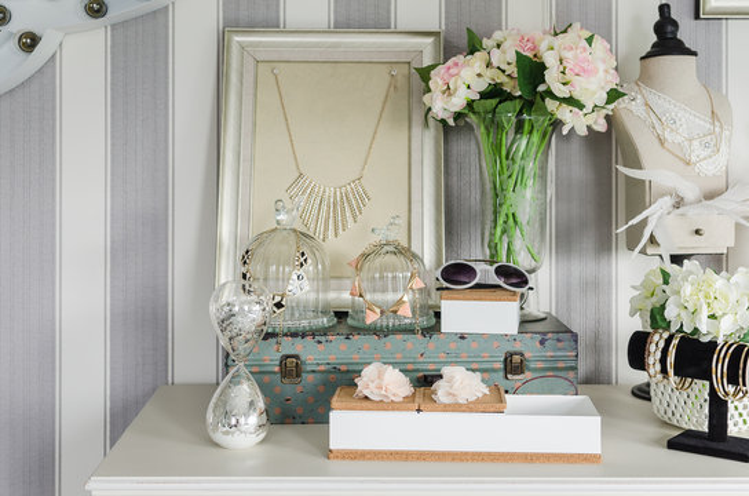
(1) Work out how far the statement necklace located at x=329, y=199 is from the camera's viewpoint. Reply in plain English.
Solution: I'd estimate 1.70 metres.
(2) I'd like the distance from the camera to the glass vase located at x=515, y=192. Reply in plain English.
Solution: Approximately 1.60 metres.
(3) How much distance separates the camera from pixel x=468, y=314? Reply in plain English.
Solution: I'd estimate 1.50 metres.
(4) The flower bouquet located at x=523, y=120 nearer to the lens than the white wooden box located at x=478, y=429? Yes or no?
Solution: No
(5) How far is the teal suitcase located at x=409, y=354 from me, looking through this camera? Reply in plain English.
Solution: Somewhere near 1.50 metres.
